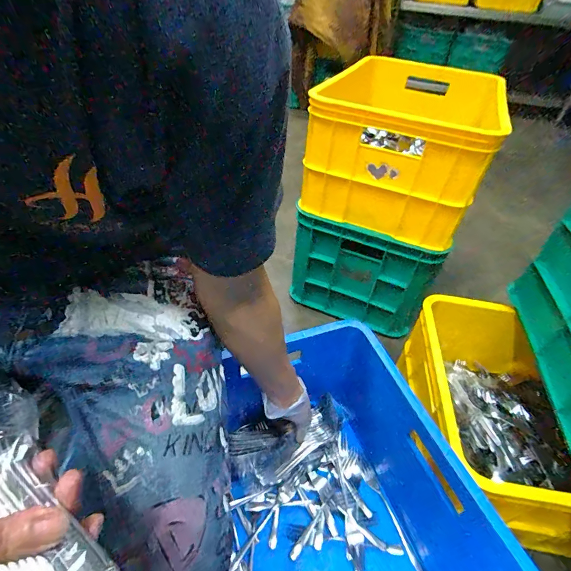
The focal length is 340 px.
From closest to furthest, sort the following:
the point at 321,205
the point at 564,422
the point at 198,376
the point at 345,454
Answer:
the point at 198,376, the point at 564,422, the point at 345,454, the point at 321,205

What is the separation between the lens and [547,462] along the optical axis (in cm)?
62.7

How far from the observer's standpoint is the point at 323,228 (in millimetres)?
791

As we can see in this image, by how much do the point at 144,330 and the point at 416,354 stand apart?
1.790 ft

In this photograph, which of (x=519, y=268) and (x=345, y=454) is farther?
(x=519, y=268)

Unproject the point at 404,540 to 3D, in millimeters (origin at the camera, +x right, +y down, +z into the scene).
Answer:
(205, 438, 583)

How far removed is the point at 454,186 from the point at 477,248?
985mm

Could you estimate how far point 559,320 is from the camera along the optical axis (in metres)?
0.537

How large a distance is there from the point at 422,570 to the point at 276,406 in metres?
0.359

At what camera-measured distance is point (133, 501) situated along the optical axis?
0.943 ft

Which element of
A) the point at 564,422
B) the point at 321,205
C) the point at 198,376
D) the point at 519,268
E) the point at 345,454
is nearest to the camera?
the point at 198,376

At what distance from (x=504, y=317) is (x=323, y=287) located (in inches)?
16.88

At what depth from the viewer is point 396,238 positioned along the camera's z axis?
0.732m

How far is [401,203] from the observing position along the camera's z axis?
0.684m

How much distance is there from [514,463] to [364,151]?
649 millimetres

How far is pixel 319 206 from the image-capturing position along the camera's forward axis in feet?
2.532

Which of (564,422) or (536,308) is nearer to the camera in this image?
(564,422)

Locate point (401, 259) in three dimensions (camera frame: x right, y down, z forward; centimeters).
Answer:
(25.9, -5.7, 75.7)

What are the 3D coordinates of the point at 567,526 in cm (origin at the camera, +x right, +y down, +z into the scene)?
(42.1, 36.0, 50.6)

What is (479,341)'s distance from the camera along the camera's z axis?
84.4cm

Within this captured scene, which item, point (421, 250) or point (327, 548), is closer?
point (327, 548)

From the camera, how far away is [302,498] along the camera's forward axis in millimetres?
612

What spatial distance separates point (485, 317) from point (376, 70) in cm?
76.4
